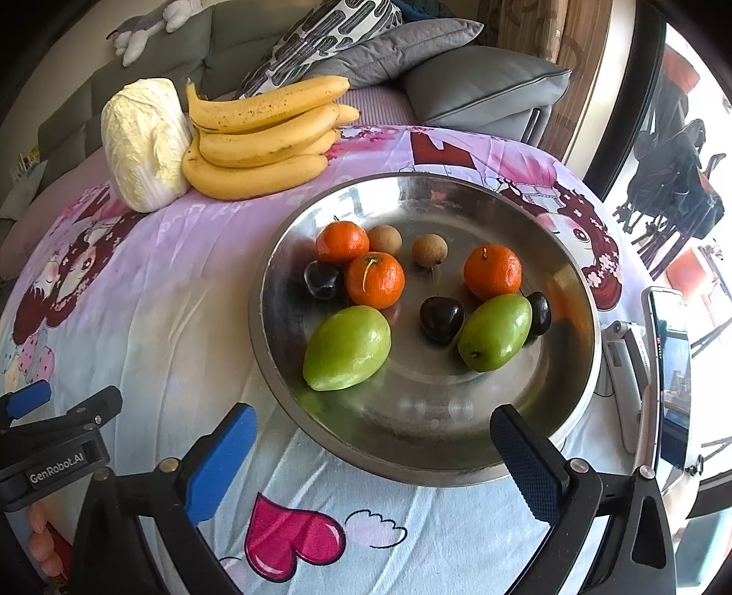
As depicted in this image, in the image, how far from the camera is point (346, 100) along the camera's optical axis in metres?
0.426

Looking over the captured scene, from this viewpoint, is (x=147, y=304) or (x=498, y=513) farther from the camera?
(x=147, y=304)

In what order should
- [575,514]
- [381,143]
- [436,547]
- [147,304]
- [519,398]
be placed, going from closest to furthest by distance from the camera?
[575,514]
[436,547]
[519,398]
[147,304]
[381,143]

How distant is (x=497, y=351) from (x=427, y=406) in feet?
0.168

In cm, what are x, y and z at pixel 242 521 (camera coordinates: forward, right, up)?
(11.2, -6.9, -10.7)

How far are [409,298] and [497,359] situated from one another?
0.248ft

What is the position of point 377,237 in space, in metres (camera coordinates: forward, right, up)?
(0.197, 0.004, 0.061)

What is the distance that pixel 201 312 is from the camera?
0.603 feet

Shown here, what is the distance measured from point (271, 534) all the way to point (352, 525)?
0.144ft

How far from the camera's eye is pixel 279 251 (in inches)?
6.94

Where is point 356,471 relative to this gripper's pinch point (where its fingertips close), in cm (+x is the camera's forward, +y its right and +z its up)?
(0.3, -0.9, -4.1)

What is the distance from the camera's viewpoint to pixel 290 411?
12.2 centimetres

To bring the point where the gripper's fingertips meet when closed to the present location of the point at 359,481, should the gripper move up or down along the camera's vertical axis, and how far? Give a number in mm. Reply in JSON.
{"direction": "down", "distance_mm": 45}

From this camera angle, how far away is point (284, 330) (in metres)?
0.163

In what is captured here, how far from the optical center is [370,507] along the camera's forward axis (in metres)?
0.122

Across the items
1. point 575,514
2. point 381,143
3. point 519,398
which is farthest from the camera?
point 381,143

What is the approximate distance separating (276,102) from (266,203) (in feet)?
0.373

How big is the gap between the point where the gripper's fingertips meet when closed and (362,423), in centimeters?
2.5

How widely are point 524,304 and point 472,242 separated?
9.0 centimetres

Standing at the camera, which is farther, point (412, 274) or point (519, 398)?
point (412, 274)

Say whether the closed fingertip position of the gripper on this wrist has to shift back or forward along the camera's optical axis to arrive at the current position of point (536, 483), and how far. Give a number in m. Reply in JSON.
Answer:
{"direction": "back", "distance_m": 0.065}

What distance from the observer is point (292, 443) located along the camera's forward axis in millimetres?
138

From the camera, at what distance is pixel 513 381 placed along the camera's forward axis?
0.163 m

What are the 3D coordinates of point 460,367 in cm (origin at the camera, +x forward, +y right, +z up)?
(16.9, 5.6, -2.8)

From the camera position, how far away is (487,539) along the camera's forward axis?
4.32 inches

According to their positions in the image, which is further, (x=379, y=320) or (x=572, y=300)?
(x=572, y=300)

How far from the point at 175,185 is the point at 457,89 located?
455 mm
